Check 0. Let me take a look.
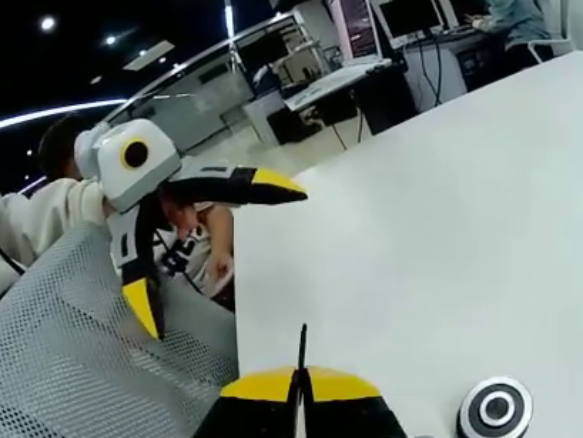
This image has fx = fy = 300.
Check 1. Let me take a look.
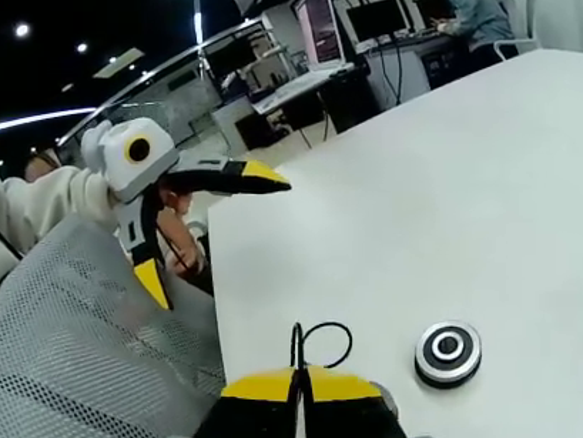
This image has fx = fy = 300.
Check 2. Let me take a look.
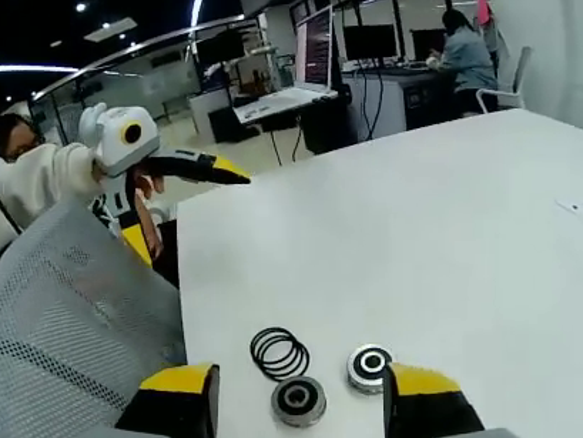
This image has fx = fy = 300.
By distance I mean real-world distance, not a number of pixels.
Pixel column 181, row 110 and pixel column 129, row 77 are 1.21 m apart.
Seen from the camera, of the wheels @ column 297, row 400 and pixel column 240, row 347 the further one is pixel column 240, row 347.
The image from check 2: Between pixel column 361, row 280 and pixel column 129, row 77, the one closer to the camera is pixel column 361, row 280.
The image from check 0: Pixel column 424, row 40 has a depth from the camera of 1.86 m.
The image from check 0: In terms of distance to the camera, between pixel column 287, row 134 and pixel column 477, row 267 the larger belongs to pixel column 287, row 134.
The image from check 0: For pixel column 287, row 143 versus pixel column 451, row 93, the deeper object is pixel column 287, row 143.
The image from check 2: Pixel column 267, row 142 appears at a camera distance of 3.38 m.
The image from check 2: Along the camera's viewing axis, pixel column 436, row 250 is 0.34 m out.
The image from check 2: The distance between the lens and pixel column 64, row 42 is 3.07 m.
